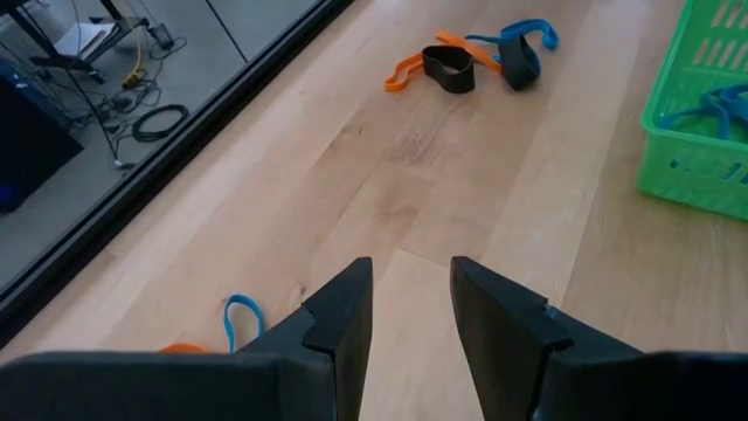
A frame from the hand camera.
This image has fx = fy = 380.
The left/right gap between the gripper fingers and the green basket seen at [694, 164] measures 14.1 centimeters to the right.
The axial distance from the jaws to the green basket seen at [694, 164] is 8.1 centimeters.
